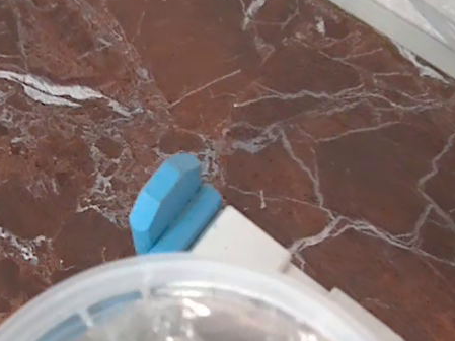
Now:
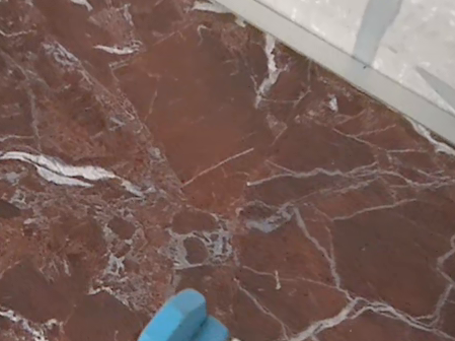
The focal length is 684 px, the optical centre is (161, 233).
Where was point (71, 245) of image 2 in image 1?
[59, 163]
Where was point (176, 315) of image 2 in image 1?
[173, 174]
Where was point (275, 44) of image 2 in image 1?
out of view
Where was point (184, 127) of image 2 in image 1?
[172, 48]
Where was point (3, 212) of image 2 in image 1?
out of view
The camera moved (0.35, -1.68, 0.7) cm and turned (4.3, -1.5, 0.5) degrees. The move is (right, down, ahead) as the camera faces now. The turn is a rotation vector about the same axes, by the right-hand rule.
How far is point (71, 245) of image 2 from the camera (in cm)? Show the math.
Match in image 1: (59, 163)
Lens distortion: small, but non-square pixels can throw off triangulation
Estimated depth ≈ 48.1 cm
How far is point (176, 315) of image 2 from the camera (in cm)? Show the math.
Match in image 1: (173, 174)
Lens distortion: small, but non-square pixels can throw off triangulation
Estimated depth ≈ 14.6 cm
